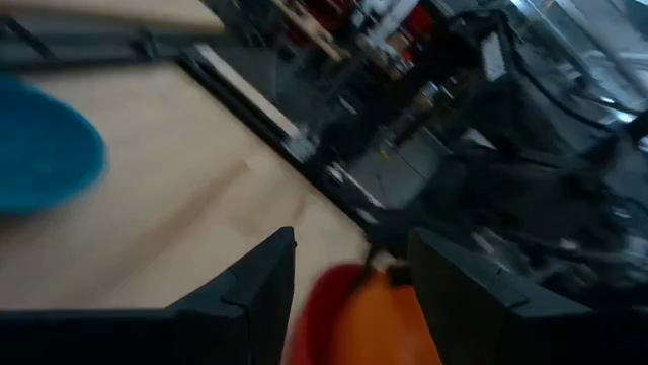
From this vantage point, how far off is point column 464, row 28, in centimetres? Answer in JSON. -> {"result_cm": 48.0}
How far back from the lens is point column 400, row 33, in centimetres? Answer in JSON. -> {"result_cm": 256.0}
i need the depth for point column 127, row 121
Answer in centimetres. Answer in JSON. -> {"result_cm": 47.4}
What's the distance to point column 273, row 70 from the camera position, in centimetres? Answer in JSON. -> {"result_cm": 319.6}
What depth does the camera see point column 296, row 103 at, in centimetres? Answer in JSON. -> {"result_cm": 313.1}
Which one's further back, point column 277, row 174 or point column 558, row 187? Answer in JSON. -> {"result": "point column 277, row 174"}
